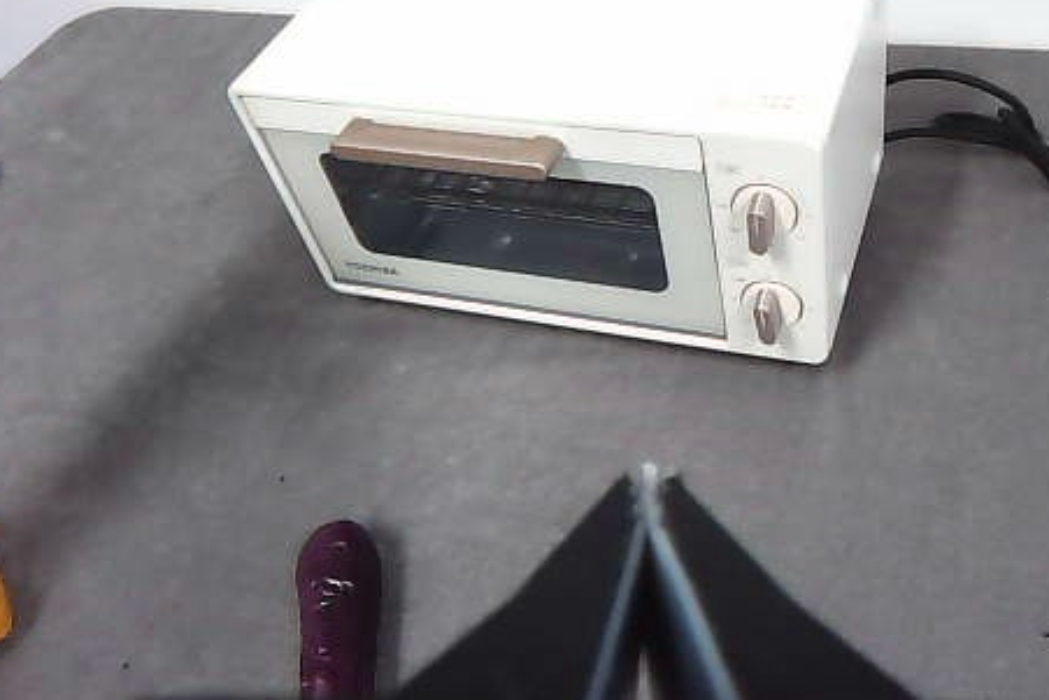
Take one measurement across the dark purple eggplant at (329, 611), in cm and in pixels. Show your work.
Actual size ≈ 4.0 cm
Opposite edges: (301, 611), (377, 611)
Size in the image = 377 − 301 = 76 px
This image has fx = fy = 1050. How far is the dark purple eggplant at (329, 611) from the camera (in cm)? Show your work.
Distance from the camera = focal length × actual size / size in the image = 1050 × 4.0 / 76 = 55.3 cm
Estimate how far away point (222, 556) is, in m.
0.64
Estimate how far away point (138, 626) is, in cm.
61.2
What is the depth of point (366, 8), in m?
0.67
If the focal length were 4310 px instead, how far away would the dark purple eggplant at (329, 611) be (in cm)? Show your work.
Distance from the camera = focal length × actual size / size in the image = 4310 × 4.0 / 76 = 226.8 cm
